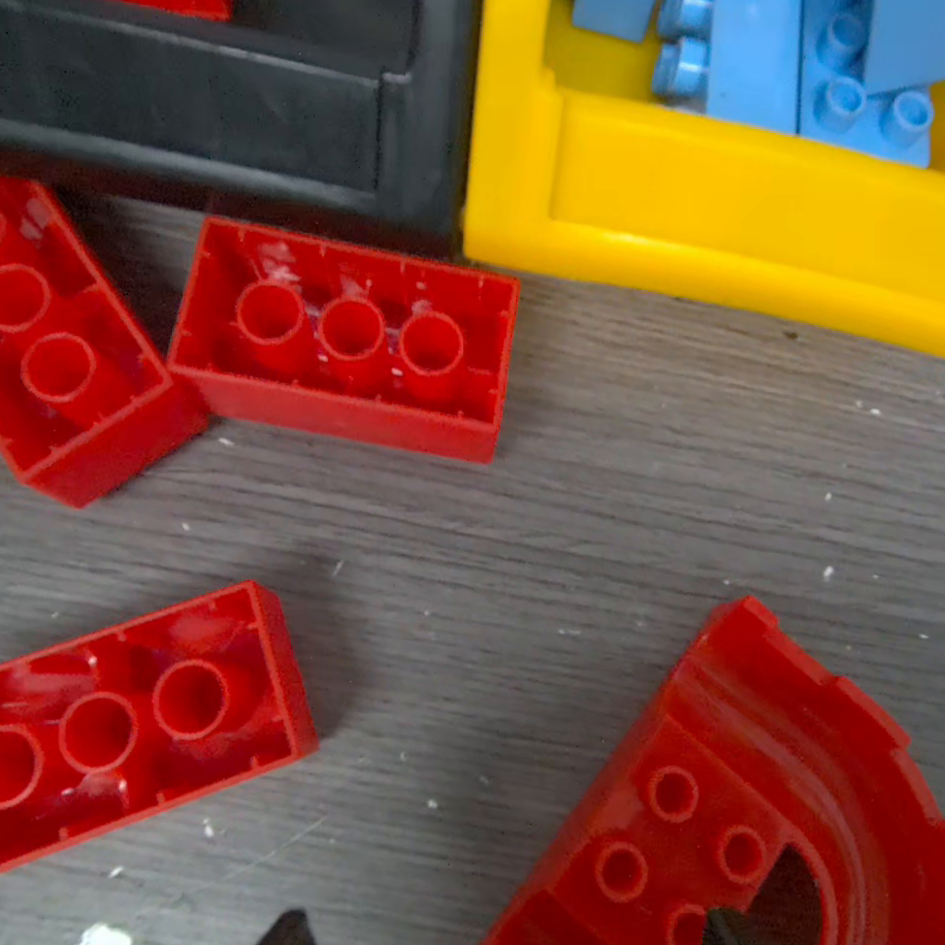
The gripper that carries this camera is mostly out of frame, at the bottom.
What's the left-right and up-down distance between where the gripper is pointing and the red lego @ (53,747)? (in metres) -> left: 0.081; up: 0.008
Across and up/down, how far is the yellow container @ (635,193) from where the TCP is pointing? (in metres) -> right: 0.024; up: 0.091
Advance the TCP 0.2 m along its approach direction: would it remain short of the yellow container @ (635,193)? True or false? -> False
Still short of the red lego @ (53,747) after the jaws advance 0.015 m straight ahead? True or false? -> True
